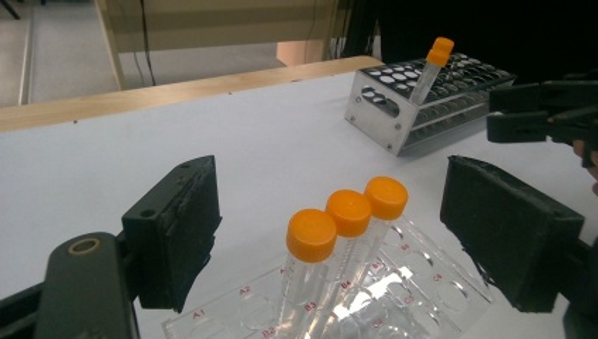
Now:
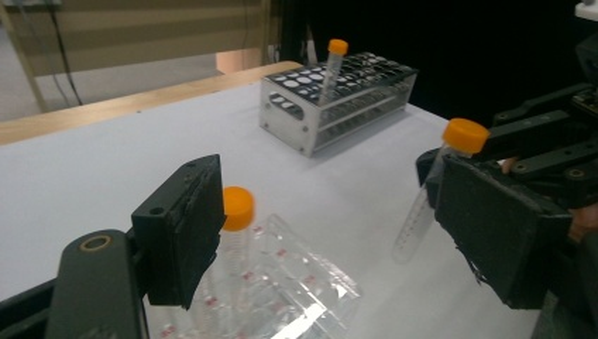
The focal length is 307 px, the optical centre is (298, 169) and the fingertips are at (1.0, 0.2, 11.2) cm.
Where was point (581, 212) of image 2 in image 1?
out of view
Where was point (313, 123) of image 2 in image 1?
[408, 122]
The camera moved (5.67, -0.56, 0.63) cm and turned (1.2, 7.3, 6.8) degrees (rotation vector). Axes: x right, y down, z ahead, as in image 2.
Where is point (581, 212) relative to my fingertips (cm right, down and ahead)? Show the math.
Match in image 1: out of view, so can't triangulate
Depth ~ 15.9 cm
Right of the camera ~ 14.8 cm
Down from the camera ~ 2.3 cm
Offset = (right, down, depth) - fingertips = (14.8, 2.3, 15.9) - (1.0, 0.2, 11.2) = (13.8, 2.1, 4.7) cm
Between the fingers? no
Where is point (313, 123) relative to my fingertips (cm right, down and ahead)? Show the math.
Match in image 1: (408, 122)
Lens distortion: small
Without the rotation = (408, 122) rotated by (-1.2, -7.3, -6.8) degrees = (360, 120)
Disparity in x = 360 - 313 = 47 px
Pixels from centre = 360 - 298 = 62 px
Depth = (focal length * move right - pixels from centre * move ahead) / disparity = (307 * 5.67 - 62 * 0.63) / 47 = (1740.69 - 39.06) / 47 = 1701.63 / 47 = 36.2 cm
Right of the camera = (x - centre x) * depth / focal length = (313 - 298) * 36.2 / 307 = 1.8 cm
Down from the camera = (y - centre y) * depth / focal length = (123 - 169) * 36.2 / 307 = -5.4 cm
Offset = (right, down, depth) - fingertips = (1.8, -5.4, 36.2) - (1.0, 0.2, 11.2) = (0.8, -5.6, 25.0) cm
Between the fingers? no
